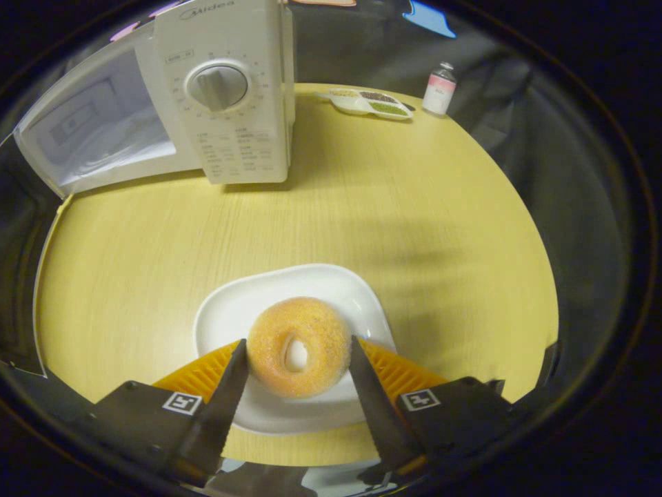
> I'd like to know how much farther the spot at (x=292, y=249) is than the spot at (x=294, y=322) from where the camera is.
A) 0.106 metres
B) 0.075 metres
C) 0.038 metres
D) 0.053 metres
D) 0.053 metres
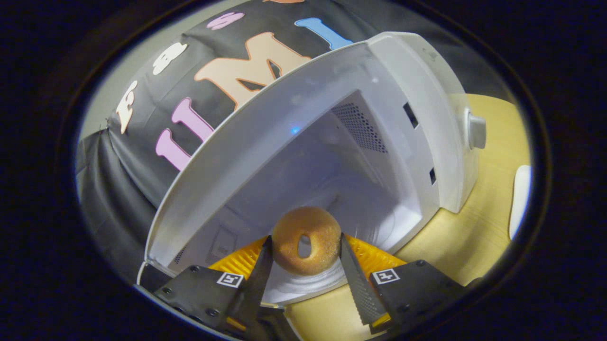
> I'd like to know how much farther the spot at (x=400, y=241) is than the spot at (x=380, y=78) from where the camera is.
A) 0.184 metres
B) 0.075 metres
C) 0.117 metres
B) 0.075 metres
